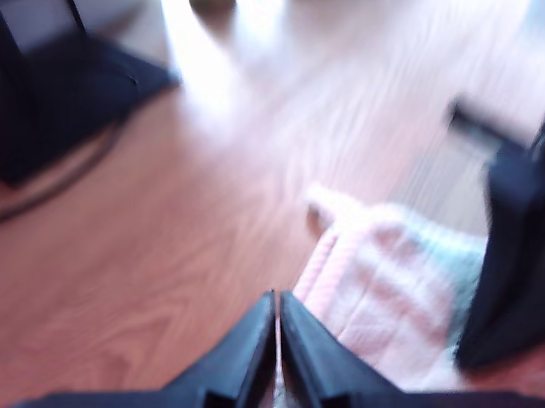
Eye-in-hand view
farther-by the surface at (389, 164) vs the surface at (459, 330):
10.7 cm
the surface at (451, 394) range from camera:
5.7 cm
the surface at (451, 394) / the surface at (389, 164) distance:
27.9 cm
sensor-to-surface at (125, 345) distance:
23.9 cm
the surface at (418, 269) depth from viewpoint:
23.4 cm
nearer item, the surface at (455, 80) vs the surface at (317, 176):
The surface at (317, 176)
